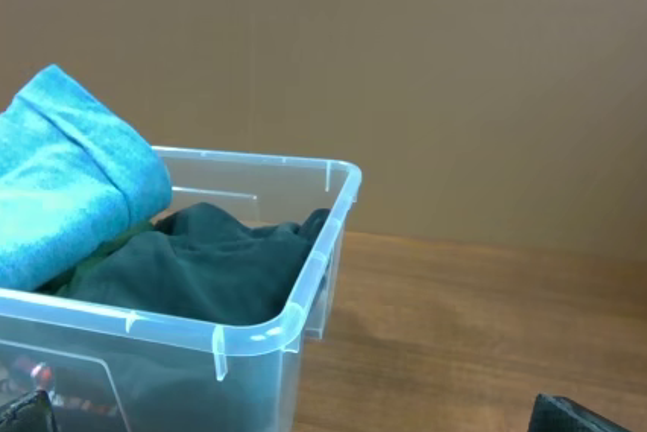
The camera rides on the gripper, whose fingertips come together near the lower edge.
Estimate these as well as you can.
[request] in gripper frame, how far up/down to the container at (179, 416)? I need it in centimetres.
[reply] It's 11.6 centimeters down in the gripper's frame.
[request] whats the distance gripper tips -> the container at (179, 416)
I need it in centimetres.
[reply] I'd put it at 17.7 centimeters.
